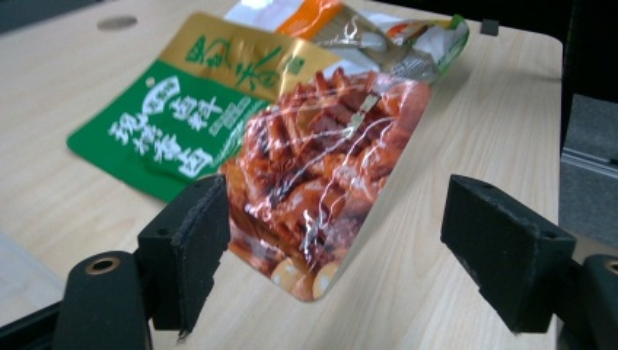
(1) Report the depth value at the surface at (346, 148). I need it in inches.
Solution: 8.0 inches
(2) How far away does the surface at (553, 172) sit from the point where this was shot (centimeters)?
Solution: 23.1 centimeters
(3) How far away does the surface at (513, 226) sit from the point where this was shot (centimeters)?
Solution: 7.3 centimeters
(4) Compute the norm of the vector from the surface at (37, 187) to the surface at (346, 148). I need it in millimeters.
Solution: 216 millimeters
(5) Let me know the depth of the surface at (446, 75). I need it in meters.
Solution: 0.326 meters
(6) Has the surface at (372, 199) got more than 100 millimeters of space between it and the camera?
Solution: Yes
